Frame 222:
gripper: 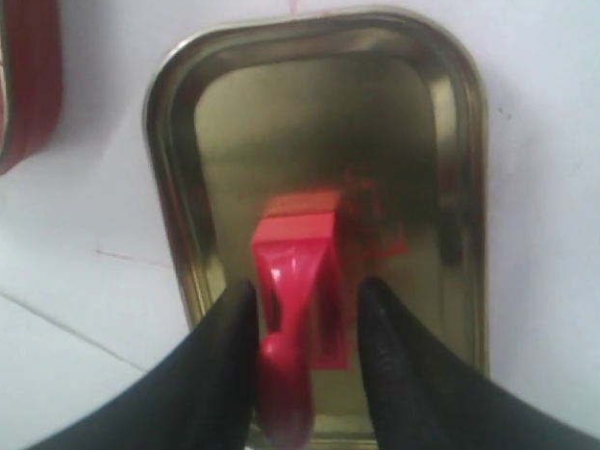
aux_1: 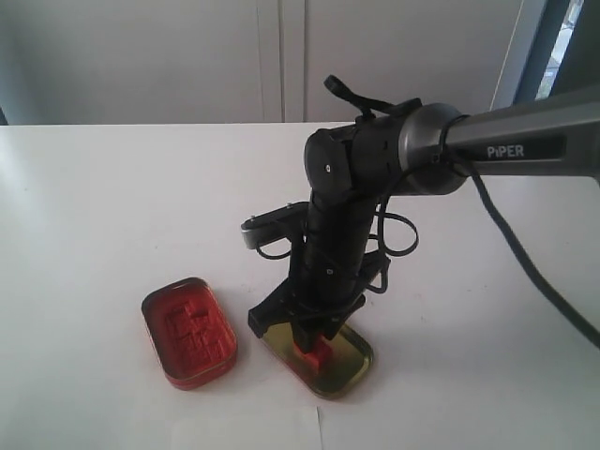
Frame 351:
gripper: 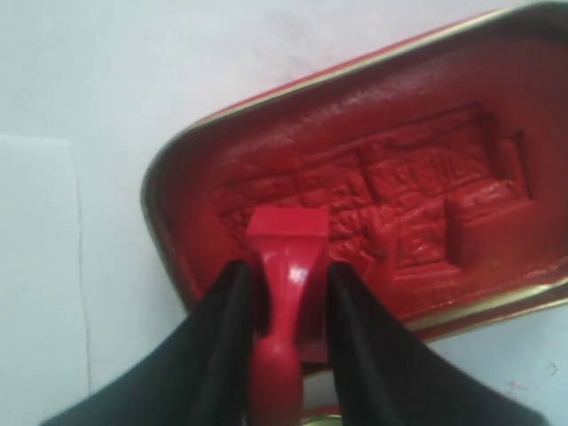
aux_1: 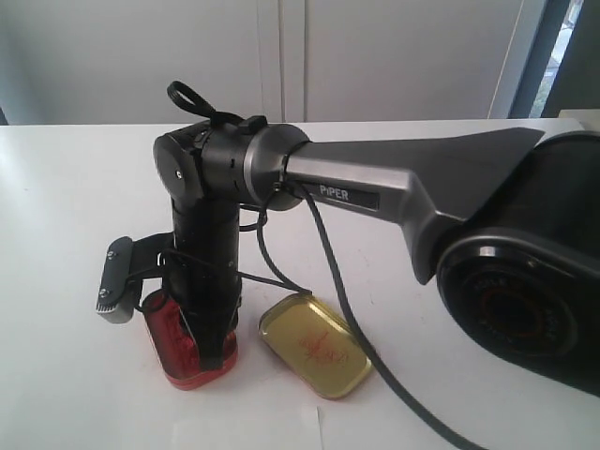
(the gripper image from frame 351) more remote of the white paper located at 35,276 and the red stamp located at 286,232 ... The white paper
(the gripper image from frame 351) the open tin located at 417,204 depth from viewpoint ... 13 cm
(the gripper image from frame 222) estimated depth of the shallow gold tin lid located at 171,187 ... 13 cm
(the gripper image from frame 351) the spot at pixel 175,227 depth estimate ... 13 cm
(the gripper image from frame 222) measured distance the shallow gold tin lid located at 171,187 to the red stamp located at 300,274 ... 5 cm
